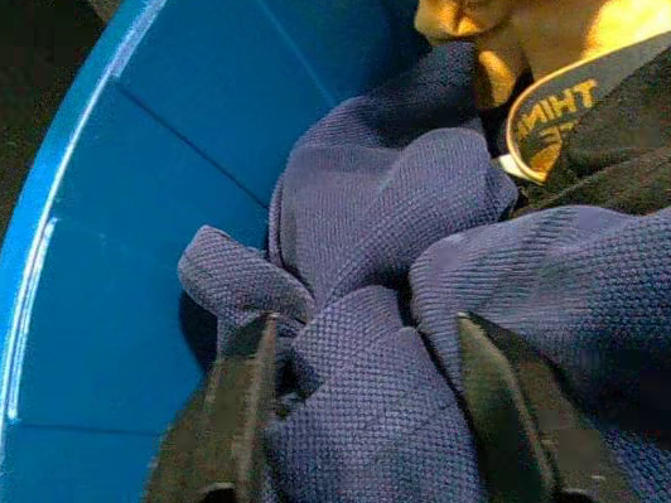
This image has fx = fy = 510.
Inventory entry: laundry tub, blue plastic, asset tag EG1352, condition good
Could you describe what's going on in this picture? A gripper with two dark, blurry fingers is reaching down into a blue container of fabric items. A bluish-purple textured cloth lies bunched up beneath it, with darker fabric and something yellowish-orange toward the upper right.
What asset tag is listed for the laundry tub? EG1352
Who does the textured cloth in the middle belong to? The photo can't tell me that.
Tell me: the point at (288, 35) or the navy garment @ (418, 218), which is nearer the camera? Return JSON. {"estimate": "navy garment @ (418, 218)"}
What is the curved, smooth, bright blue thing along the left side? It looks like the inside wall and rim of a plastic tub or basket.
